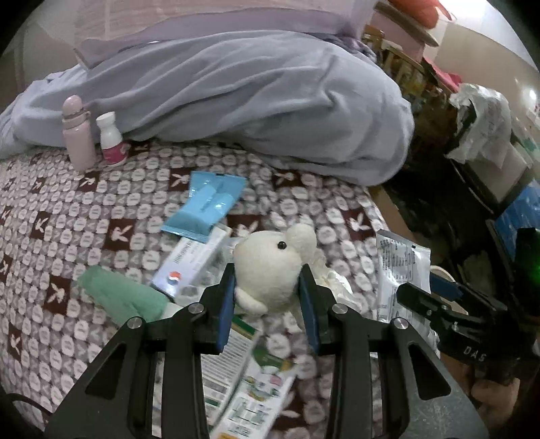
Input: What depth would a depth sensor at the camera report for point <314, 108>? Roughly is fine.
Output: About 10 in.
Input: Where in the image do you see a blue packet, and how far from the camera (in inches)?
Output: <206, 209>, 10 in
